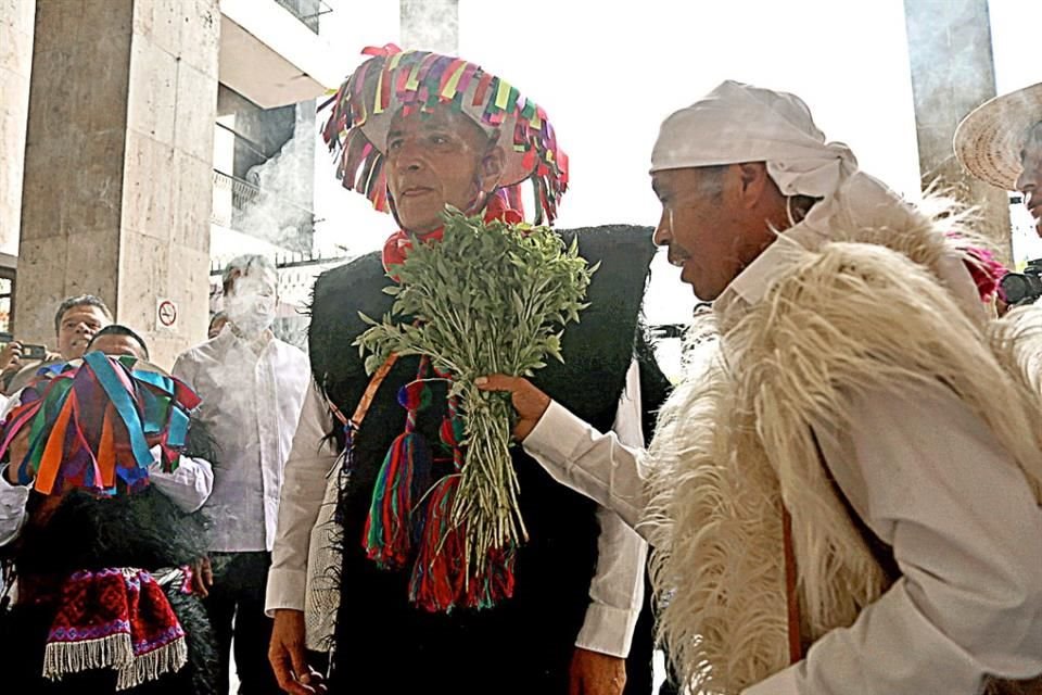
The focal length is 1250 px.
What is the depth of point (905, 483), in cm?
127.0
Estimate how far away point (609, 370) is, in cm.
190.8
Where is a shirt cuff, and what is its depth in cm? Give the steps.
Position in the image: (556, 436)
Endpoints: (538, 455), (574, 416)
Apparent span = √((574 − 538)² + (455 − 416)²) = 53 px
Actual span ≈ 7.5 cm
Distance = focal length × actual span / apparent span = 1250 × 7.5 / 53 = 176.9 cm
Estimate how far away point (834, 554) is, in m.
1.34
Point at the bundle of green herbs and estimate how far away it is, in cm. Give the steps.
Position in the image: (475, 338)
Endpoints: (479, 566), (482, 220)
Apparent span = √((482 − 479)² + (566 − 220)²) = 346 px
Actual span ≈ 49.6 cm
Distance = focal length × actual span / apparent span = 1250 × 49.6 / 346 = 179.2 cm
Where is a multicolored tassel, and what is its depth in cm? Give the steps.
Position in the image: (401, 483)
Endpoints: (383, 566), (424, 359)
Apparent span = √((424 − 383)² + (566 − 359)²) = 211 px
Actual span ≈ 30.8 cm
Distance = focal length × actual span / apparent span = 1250 × 30.8 / 211 = 182.5 cm
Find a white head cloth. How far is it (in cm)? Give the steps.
Position in the image: (791, 165)
Endpoints: (681, 110), (980, 305)
Apparent span = √((980 − 681)² + (305 − 110)²) = 357 px
Actual span ≈ 43.3 cm
Distance = focal length × actual span / apparent span = 1250 × 43.3 / 357 = 151.6 cm
